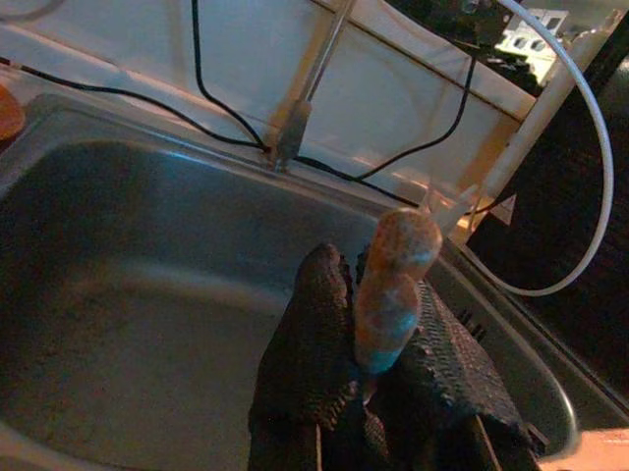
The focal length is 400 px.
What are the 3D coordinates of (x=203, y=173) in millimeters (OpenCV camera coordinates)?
(-131, -72, 453)

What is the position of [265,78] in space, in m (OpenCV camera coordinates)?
(-0.067, -0.198, 0.501)

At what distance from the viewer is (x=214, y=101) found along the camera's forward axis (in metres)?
0.453

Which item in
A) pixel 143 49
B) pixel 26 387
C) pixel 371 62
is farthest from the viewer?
pixel 371 62

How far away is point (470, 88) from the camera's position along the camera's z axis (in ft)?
1.913

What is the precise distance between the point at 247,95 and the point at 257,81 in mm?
21

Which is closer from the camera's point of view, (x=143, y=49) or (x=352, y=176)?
(x=143, y=49)

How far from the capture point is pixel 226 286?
0.524 metres

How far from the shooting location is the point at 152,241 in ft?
1.524

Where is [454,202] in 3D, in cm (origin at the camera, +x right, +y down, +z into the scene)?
(18.9, -4.6, 55.4)

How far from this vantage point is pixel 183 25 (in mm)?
444

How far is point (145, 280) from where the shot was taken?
1.548 feet

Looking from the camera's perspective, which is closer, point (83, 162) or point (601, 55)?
point (83, 162)

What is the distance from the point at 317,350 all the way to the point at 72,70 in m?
0.508

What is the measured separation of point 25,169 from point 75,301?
17.1 centimetres

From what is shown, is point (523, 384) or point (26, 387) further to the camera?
point (523, 384)

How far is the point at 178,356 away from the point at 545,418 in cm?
35.8

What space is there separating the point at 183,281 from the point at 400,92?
1.290 ft

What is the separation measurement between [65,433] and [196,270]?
223 mm

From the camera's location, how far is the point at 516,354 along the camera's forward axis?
414mm

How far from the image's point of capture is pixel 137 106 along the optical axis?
47.2cm

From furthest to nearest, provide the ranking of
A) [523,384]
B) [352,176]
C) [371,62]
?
[352,176] → [371,62] → [523,384]

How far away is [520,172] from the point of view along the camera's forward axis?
54.8 cm
